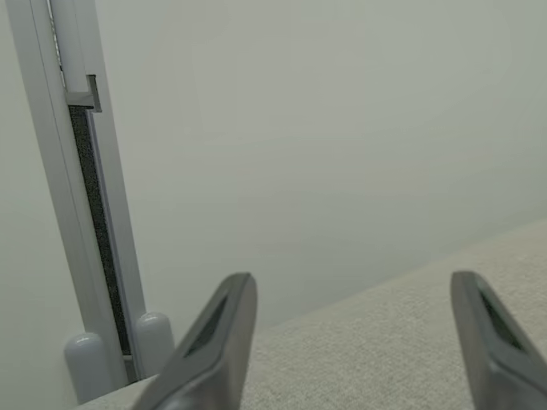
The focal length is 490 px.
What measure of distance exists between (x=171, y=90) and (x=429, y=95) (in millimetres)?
408

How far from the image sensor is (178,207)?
58.5 cm

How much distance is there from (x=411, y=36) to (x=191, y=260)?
0.441 m

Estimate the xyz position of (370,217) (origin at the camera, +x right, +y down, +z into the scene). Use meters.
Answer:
(0.151, 0.019, 0.750)

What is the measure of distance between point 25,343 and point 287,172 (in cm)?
34.6

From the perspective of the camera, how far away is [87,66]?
0.508 m

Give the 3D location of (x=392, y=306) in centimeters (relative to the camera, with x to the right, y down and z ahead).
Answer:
(8.4, 7.2, 33.4)

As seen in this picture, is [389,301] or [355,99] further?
[355,99]

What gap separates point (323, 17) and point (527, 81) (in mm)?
492

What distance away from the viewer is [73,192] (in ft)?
1.740

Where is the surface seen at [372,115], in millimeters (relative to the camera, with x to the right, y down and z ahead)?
(143, -128, 704)

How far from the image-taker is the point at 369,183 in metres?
0.734

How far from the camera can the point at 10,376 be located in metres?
0.529

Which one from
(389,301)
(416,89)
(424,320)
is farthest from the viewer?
(416,89)

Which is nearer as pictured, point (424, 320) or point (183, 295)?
point (424, 320)

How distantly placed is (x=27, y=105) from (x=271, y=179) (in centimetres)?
26.9

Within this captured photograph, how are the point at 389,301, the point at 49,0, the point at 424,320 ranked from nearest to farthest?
the point at 424,320 → the point at 389,301 → the point at 49,0

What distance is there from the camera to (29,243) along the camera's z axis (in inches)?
20.26

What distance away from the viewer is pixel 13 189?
498 mm

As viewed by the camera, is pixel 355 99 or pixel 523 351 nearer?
pixel 523 351

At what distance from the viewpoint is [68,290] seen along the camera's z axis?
54.5 centimetres

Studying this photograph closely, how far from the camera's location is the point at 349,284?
2.486ft

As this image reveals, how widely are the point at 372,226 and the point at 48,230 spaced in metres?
0.439
